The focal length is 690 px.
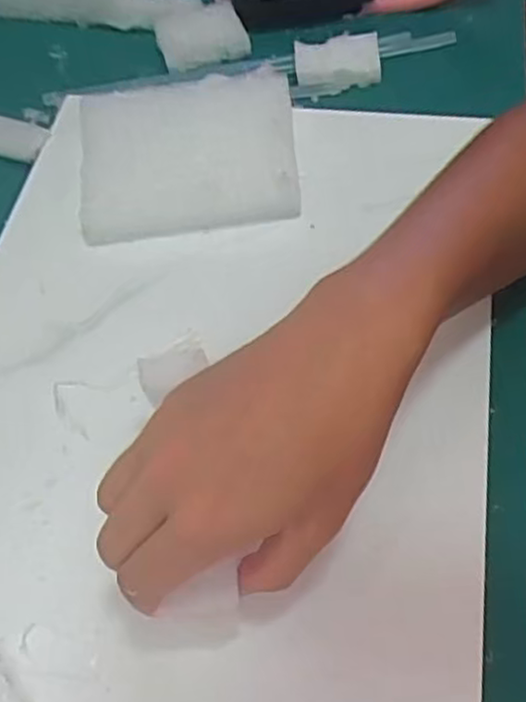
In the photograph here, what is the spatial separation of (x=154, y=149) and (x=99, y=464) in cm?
20.1

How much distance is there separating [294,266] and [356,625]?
0.713 feet

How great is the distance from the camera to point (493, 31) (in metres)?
0.538

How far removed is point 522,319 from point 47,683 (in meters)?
0.299

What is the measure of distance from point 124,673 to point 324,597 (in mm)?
93

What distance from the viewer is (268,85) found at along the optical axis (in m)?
0.475

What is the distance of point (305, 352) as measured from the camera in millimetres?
244

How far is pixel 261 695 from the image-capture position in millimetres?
283

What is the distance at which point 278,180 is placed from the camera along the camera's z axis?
0.431m

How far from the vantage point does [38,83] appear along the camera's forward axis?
0.569 metres

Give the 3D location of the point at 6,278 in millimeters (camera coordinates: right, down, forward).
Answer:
(-148, -39, 438)

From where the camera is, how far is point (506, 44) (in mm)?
535

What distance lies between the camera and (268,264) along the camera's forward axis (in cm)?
42.7

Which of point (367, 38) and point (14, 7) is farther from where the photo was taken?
point (14, 7)

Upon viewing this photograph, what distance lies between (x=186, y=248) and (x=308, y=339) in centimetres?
20.3

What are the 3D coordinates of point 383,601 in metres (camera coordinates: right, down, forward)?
(0.056, 0.116, 0.302)

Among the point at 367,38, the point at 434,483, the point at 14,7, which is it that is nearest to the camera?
the point at 434,483

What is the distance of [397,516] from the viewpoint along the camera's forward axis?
320 mm

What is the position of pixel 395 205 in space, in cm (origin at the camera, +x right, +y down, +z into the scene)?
(8.6, -8.8, 44.1)

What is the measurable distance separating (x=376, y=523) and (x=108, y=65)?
422 mm

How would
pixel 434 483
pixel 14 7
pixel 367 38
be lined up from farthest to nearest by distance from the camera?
pixel 14 7 → pixel 367 38 → pixel 434 483

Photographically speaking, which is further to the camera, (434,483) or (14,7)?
(14,7)
